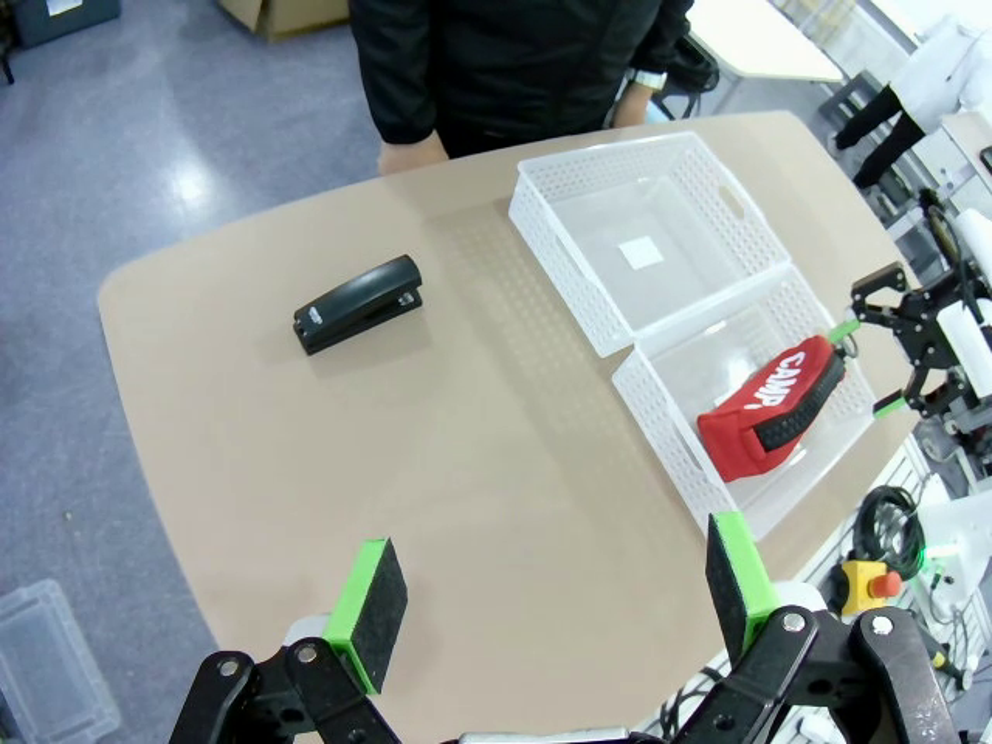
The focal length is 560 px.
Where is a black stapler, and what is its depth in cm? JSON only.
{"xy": [383, 293], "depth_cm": 46.8}
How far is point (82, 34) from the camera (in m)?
1.629
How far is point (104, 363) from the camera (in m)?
1.232
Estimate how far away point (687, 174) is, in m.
0.687
